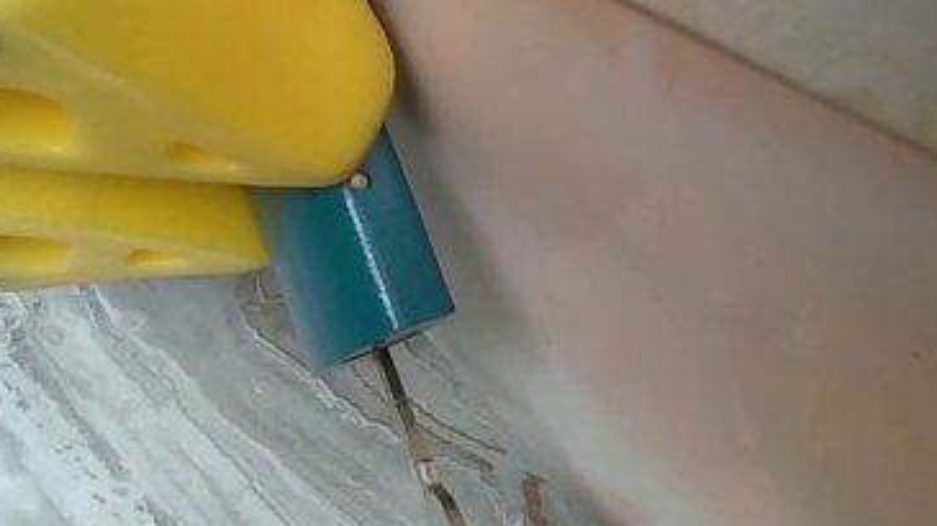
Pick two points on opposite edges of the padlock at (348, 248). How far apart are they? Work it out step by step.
Actual span ≈ 1.6 cm
Opposite edges: (327, 192), (387, 347)
Span in the image = √((387 − 327)² + (347 − 192)²) = 166 px
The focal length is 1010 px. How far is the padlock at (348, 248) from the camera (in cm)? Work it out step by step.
Distance = focal length × actual span ÷ span in the image = 1010 × 1.6 ÷ 166 = 9.7 cm
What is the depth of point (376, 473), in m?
0.179
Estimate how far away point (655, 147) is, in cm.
6.9
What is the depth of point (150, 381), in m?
0.196
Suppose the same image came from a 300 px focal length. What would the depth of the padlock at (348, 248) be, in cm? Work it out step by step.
Distance = focal length × actual span ÷ span in the image = 300 × 1.6 ÷ 166 = 2.9 cm
